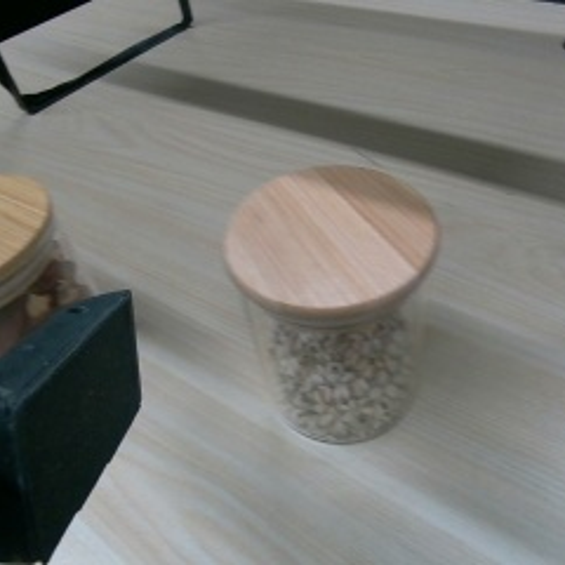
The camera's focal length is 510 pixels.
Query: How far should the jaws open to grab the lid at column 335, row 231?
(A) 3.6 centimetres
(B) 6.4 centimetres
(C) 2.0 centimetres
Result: (B) 6.4 centimetres
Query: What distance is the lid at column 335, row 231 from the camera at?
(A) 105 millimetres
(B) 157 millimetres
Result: (B) 157 millimetres
